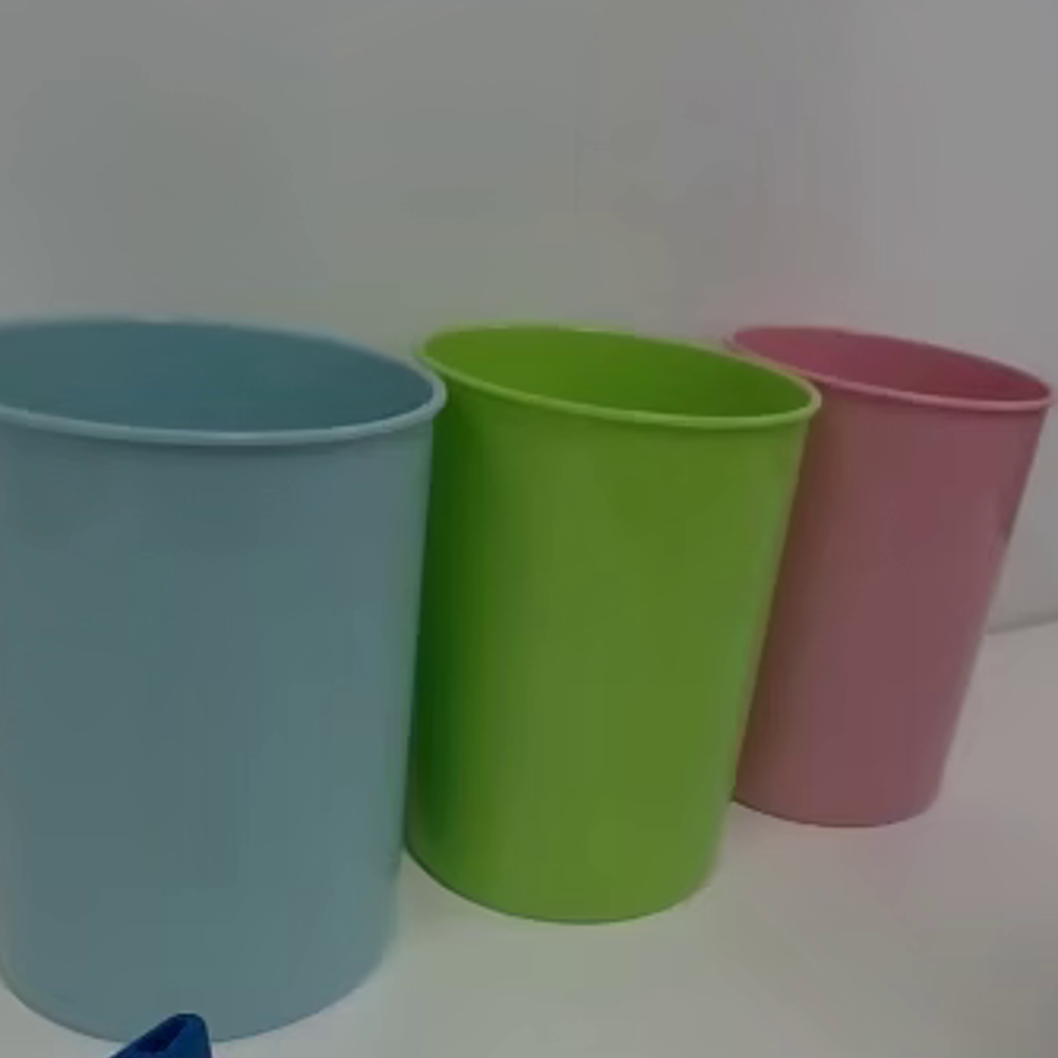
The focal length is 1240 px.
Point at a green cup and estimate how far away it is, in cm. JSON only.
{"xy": [589, 623], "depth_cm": 47.5}
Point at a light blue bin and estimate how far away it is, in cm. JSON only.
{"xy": [165, 674], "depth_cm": 37.9}
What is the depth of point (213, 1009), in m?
0.430
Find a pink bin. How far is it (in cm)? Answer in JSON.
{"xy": [876, 579], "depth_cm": 58.5}
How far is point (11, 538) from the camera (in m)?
0.360
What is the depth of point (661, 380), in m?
0.578
